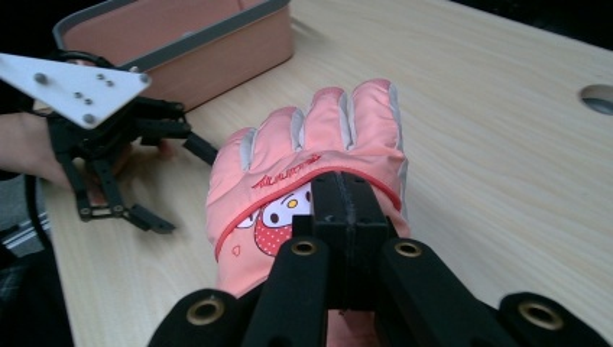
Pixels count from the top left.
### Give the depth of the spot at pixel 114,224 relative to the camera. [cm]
It's 30.8 cm away.

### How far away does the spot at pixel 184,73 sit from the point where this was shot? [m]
0.356 m or so.

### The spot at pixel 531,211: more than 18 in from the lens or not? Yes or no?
no

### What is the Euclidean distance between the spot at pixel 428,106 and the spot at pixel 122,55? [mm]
Close to 429 mm.

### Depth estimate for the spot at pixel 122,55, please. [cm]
45.5 cm or so.

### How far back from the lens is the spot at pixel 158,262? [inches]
The spot at pixel 158,262 sits about 10.8 in away.

